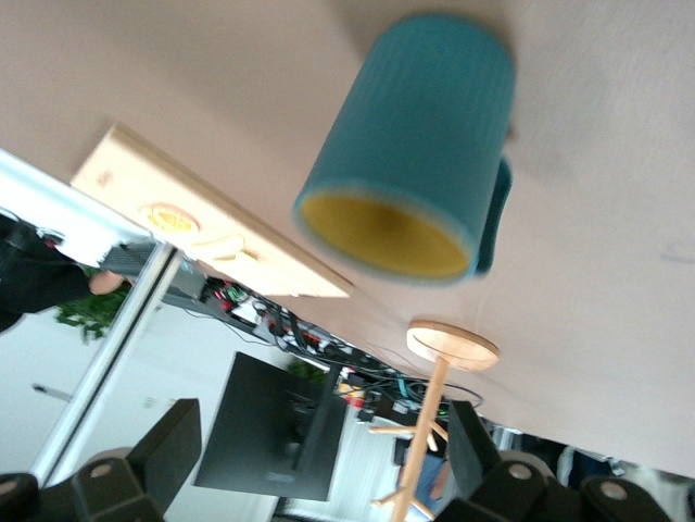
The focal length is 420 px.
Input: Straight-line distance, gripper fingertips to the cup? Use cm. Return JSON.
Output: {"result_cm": 11.1}
